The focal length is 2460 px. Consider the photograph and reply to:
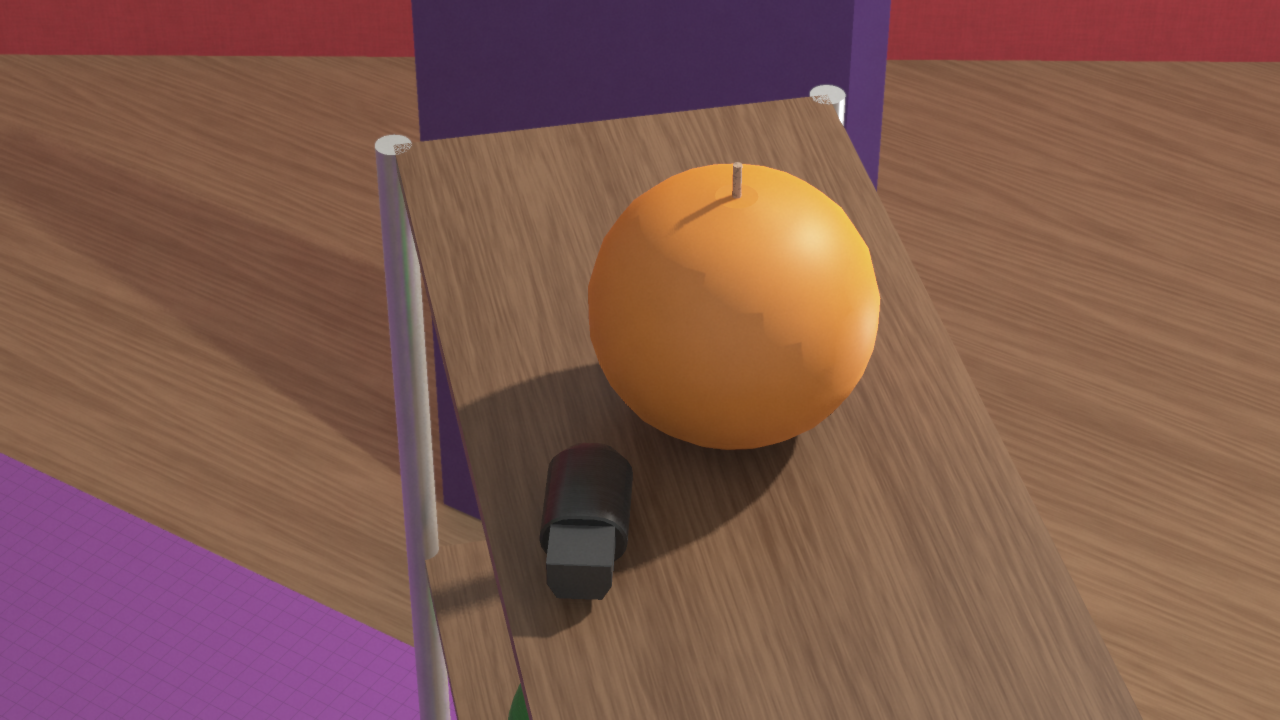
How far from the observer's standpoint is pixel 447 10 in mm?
2466

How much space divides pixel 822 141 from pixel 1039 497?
2.157m

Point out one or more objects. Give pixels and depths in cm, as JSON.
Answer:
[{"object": "plug", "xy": [585, 519], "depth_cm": 65.3}]

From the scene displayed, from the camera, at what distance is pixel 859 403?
2.354 ft

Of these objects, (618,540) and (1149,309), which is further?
(1149,309)

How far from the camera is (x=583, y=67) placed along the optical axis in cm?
240.7

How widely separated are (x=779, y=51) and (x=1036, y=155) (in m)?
1.309

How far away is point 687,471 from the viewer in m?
0.694

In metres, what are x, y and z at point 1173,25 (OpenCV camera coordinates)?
(0.791, -0.496, 3.655)

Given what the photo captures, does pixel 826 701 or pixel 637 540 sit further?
pixel 637 540

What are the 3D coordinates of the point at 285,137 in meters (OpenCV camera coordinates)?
(-0.508, -0.319, 3.530)

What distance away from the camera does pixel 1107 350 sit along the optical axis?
10.331ft

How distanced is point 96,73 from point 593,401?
3.082 metres

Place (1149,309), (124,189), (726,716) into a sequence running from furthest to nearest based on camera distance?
(124,189) → (1149,309) → (726,716)

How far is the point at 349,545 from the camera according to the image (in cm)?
286.2

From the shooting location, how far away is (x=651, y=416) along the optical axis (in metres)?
0.677

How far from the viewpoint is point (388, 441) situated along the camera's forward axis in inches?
118.39

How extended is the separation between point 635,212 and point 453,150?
0.158 meters
